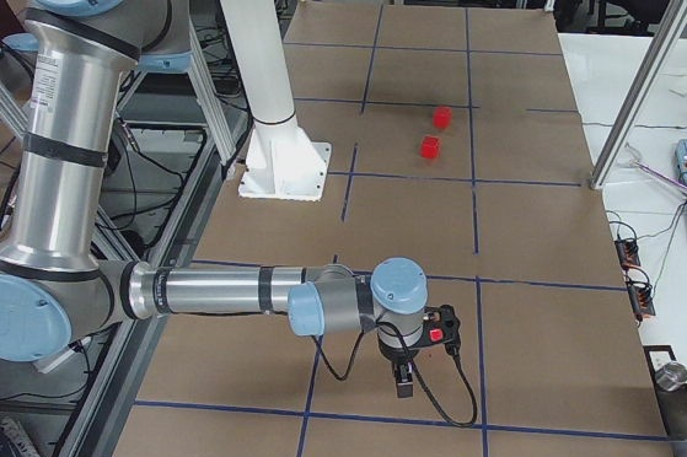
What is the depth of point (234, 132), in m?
1.40
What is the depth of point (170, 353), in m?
1.11
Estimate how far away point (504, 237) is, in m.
1.33
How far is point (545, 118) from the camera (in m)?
1.66
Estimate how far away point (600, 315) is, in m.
1.18
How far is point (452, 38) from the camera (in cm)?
199.1
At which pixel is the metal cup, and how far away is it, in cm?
(670, 376), 108.6 cm
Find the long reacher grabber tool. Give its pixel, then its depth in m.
(664, 177), 1.620 m
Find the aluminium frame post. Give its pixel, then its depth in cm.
(672, 21), 102.3 cm
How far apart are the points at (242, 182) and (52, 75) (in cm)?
92.7
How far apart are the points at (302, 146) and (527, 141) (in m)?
0.78
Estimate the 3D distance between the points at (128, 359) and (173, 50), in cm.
171.6
